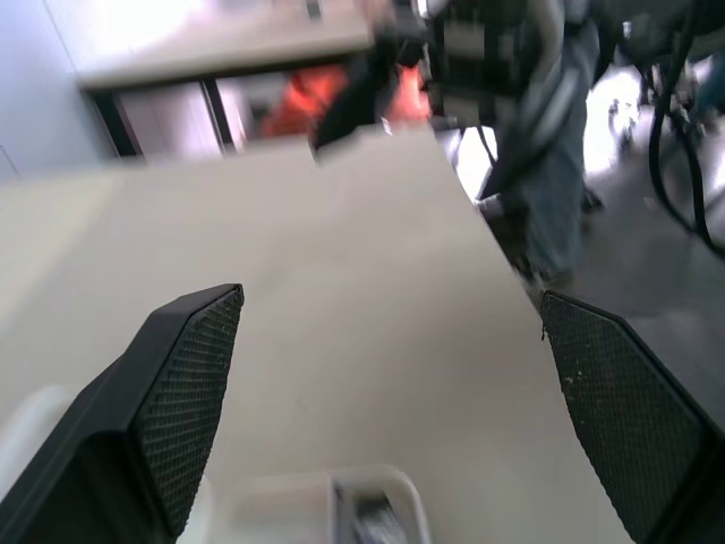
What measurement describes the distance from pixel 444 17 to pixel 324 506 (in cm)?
23.6

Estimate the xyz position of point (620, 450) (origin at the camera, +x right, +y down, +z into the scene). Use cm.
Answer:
(4.3, 2.9, 7.3)

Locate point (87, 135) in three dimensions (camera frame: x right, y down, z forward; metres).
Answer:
(-0.568, -0.295, 0.921)

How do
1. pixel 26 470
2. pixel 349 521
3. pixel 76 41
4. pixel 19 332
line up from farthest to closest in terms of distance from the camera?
pixel 76 41 → pixel 19 332 → pixel 349 521 → pixel 26 470

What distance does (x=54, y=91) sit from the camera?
865 millimetres

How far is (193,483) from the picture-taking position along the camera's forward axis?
0.075 meters

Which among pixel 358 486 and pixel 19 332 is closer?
pixel 358 486

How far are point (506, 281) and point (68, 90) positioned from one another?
97.4 centimetres

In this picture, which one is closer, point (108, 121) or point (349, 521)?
point (349, 521)

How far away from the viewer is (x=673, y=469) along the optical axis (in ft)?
0.204

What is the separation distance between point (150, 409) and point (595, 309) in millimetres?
78

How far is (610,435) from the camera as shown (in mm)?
76

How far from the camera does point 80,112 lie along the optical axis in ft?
2.989

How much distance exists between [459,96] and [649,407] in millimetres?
206

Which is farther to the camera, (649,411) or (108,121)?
(108,121)

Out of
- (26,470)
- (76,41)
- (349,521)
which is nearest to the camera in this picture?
(26,470)

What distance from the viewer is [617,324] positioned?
0.249 ft

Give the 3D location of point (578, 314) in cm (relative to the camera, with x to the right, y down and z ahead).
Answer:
(4.4, 0.8, 8.9)

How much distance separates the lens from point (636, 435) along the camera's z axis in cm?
6.9

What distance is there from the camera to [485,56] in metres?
0.216

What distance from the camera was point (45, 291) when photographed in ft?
1.306

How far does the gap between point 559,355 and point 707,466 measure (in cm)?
3.9

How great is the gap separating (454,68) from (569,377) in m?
0.189
